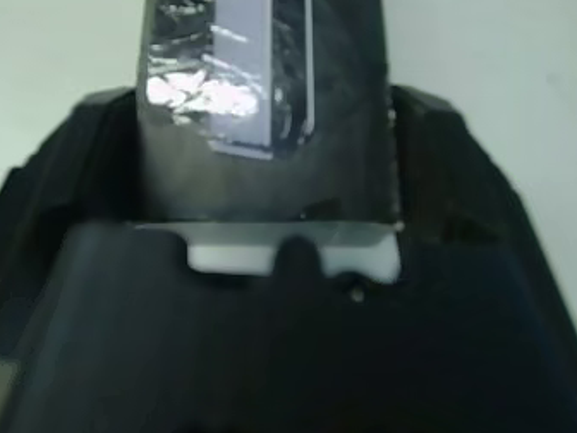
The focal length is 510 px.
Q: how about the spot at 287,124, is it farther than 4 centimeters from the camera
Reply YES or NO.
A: YES.
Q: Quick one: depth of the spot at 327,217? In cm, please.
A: 9.6 centimeters.
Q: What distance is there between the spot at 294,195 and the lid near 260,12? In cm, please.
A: 4.2 centimeters.
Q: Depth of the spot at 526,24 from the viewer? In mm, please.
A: 271 millimeters.
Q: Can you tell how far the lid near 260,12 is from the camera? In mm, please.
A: 105 millimeters.
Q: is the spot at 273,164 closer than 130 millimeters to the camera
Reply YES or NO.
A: YES.
